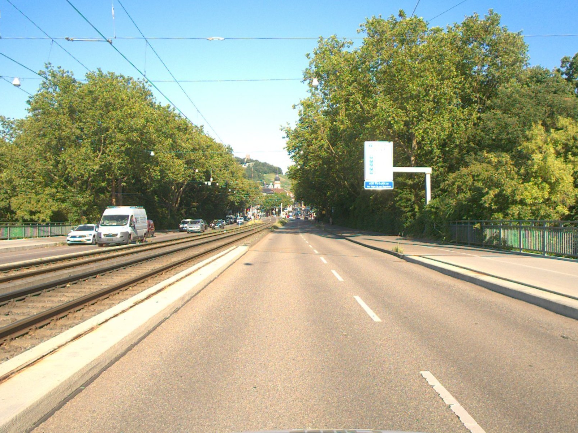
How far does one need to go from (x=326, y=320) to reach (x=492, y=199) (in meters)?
19.5

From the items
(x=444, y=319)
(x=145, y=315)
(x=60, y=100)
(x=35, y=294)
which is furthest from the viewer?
(x=60, y=100)

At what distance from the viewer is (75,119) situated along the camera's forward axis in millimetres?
60607

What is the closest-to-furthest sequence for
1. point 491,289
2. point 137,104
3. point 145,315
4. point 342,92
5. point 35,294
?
point 145,315 < point 35,294 < point 491,289 < point 342,92 < point 137,104

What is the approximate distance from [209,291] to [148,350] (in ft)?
18.5

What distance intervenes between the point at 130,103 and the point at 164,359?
57.3 metres

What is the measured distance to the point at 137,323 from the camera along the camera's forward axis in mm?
7813

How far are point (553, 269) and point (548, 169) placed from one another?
430 inches

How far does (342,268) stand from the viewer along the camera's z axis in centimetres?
1888

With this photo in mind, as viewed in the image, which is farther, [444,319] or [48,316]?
[444,319]

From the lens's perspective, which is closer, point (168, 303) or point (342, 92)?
point (168, 303)

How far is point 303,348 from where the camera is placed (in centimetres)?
696

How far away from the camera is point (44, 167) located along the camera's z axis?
56004 millimetres

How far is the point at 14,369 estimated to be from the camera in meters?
5.42

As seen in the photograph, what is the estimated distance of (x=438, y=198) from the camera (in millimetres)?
37567

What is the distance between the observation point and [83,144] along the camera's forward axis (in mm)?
60201

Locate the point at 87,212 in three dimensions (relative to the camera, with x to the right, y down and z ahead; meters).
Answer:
(-21.34, -0.42, 62.48)

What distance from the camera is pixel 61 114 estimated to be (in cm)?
5681

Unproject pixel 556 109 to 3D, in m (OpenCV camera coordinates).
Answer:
(14.49, -5.54, 31.17)

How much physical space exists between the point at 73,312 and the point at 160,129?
64690mm

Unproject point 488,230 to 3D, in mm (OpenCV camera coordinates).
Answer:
(9236, 593, 26743)

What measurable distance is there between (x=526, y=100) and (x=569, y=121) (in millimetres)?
2737

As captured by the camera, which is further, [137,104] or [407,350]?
[137,104]
